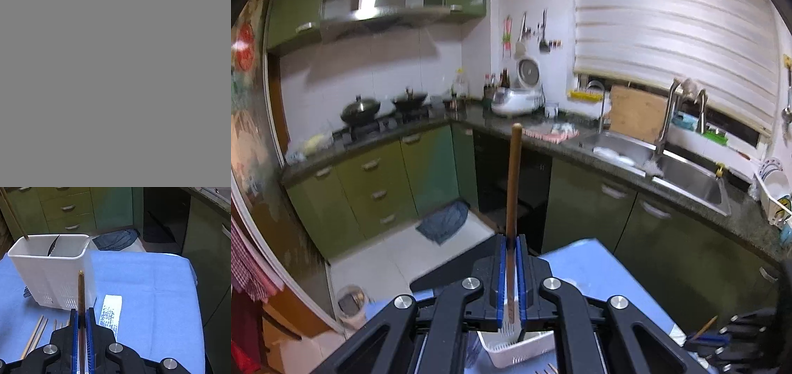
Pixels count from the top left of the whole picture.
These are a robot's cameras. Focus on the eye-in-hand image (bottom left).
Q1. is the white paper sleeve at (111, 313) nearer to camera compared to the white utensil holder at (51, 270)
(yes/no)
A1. No

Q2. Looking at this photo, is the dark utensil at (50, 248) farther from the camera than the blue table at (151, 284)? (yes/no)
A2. No

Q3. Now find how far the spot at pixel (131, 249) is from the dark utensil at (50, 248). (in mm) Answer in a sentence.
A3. The estimated distance from the spot at pixel (131, 249) to the dark utensil at (50, 248) is 1479 millimeters.

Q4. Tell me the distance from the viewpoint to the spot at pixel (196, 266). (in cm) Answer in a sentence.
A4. The distance from the camera to the spot at pixel (196, 266) is 89.9 centimeters.

